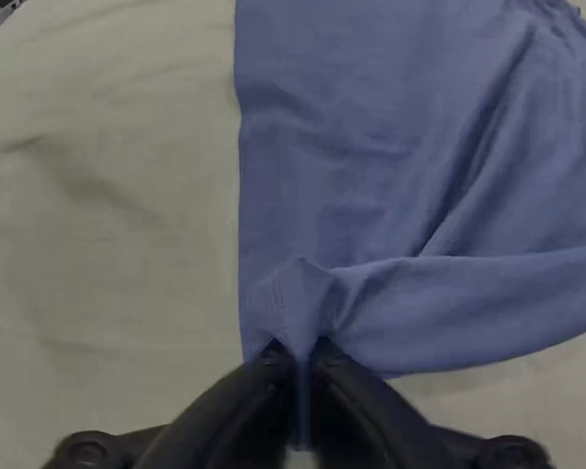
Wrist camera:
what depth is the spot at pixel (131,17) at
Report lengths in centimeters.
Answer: around 25.0 centimeters
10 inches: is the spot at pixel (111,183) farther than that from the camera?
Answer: no
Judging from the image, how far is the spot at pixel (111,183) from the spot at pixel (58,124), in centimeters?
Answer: around 10.1 centimeters
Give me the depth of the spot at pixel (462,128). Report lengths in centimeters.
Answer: around 19.1 centimeters
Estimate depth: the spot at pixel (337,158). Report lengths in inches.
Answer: around 7.4 inches
